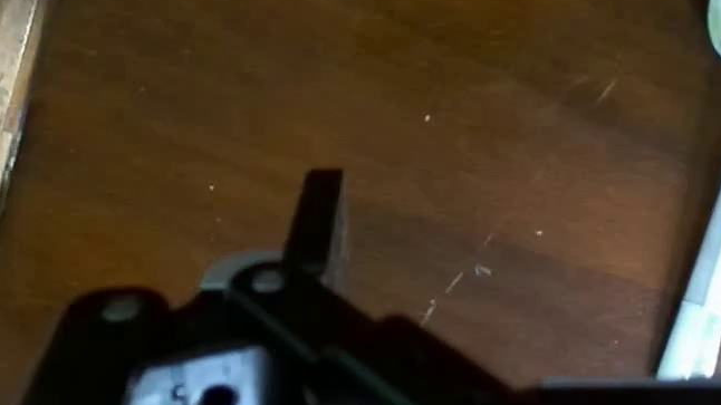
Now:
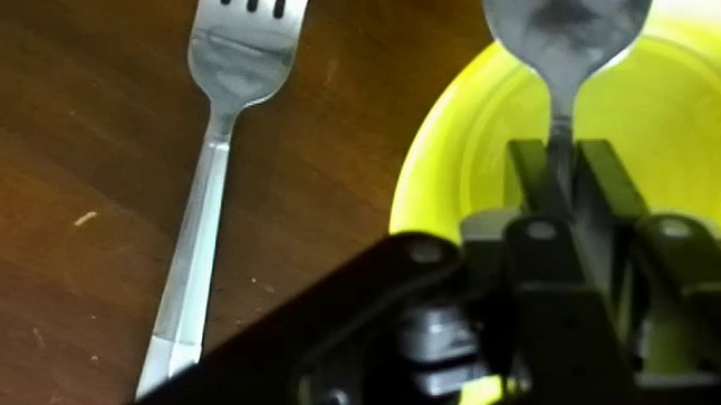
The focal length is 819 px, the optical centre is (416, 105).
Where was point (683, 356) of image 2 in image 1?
on the gripper
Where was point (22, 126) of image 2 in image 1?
[707, 161]
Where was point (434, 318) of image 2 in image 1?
moved
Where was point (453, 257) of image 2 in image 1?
on the gripper
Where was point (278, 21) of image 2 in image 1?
out of view
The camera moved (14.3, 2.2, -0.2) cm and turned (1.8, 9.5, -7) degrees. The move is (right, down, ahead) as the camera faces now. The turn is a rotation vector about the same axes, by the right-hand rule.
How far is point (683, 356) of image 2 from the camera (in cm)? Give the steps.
Match in image 1: it moves with the camera, so can't triangulate
Estimated depth ~ 10.6 cm
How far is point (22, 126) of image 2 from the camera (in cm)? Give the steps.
Match in image 1: (707, 161)
Lens distortion: small
With the camera's turn undone = (707, 161) rotated by (-1.8, -9.5, 7) degrees = (552, 210)
Shift in x = 552 - 22 = 530 px
Pixels from centre = 552 - 416 = 136 px
Depth = (focal length * move right - pixels from centre * move ahead) / shift = (819 * 14.3 - 136 * (-0.2)) / 530 = (11711.7 - (-27.2)) / 530 = 11738.9 / 530 = 22.1 cm
